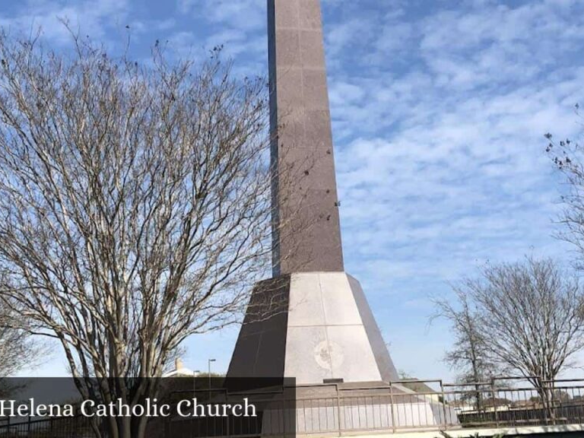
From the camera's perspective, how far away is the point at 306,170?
1689 cm

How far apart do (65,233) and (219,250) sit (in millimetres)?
2539

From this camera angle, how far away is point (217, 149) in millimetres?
11970

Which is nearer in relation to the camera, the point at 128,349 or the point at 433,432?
the point at 128,349

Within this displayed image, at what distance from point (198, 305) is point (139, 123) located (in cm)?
321

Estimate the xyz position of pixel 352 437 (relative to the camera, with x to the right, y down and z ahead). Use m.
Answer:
(1.23, 4.45, 13.87)

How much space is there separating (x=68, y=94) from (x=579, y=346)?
85.3ft

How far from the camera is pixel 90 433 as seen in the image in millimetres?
14088

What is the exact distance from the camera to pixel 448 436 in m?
13.3

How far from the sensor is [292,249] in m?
14.8

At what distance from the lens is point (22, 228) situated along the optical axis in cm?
1095

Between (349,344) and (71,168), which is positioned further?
(349,344)

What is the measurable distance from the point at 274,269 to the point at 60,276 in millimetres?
5883

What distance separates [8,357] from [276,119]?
17.0m

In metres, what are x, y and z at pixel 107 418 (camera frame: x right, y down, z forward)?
(-2.88, 3.12, 10.81)

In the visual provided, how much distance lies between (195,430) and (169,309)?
12.8ft

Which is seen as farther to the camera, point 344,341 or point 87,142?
point 344,341

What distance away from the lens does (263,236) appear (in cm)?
1249

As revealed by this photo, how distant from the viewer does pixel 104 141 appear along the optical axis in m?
11.1

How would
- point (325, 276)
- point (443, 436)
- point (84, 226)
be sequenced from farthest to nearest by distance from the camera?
1. point (325, 276)
2. point (443, 436)
3. point (84, 226)

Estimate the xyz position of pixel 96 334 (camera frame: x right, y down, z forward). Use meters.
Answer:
(-3.12, 1.85, 11.04)

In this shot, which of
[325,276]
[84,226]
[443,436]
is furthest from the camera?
[325,276]

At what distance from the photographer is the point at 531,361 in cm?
2928
